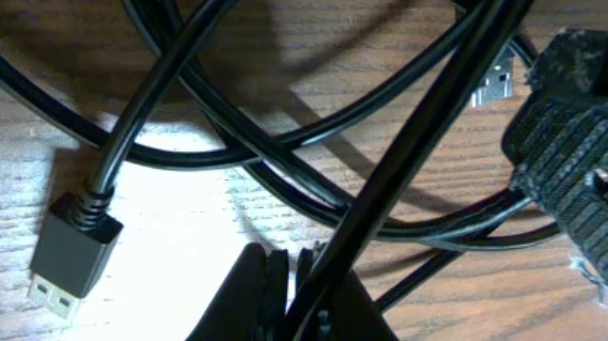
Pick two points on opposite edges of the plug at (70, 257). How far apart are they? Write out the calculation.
Physical span: about 1.5 cm
Edges: (38, 243), (100, 271)
Span in pixels = sqrt((100 - 38)^2 + (271 - 243)^2) = 68 px
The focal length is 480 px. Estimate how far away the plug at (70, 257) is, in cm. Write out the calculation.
Distance = focal length * physical span / span in pixels = 480 * 1.5 / 68 = 10.6 cm
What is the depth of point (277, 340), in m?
0.074
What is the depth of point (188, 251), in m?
0.124
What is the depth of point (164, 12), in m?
0.090
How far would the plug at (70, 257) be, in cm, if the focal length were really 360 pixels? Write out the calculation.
Distance = focal length * physical span / span in pixels = 360 * 1.5 / 68 = 7.9 cm
